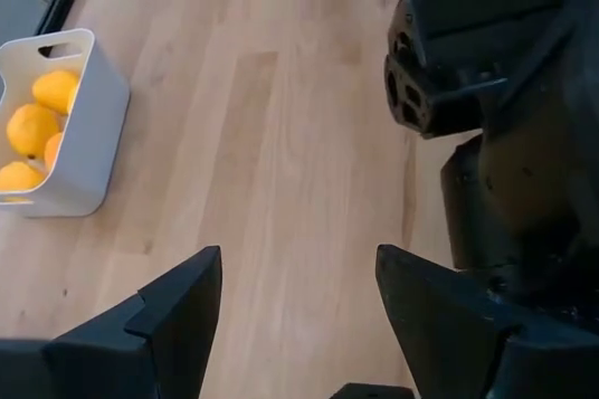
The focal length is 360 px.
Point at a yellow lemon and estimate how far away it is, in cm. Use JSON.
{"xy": [31, 127], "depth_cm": 40.9}
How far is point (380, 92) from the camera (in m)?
0.364
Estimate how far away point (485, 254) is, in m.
0.144
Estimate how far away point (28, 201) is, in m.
0.353
